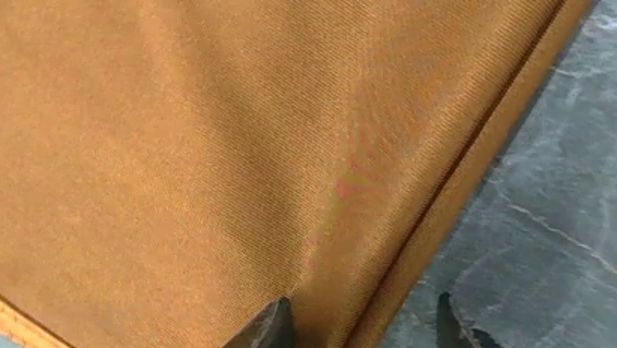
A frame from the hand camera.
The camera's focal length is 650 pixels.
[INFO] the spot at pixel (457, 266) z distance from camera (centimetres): 15
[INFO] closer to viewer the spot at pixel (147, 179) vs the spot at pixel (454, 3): spot at pixel (454, 3)
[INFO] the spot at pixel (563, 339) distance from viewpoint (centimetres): 14
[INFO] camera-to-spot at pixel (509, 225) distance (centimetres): 14
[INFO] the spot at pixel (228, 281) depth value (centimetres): 16
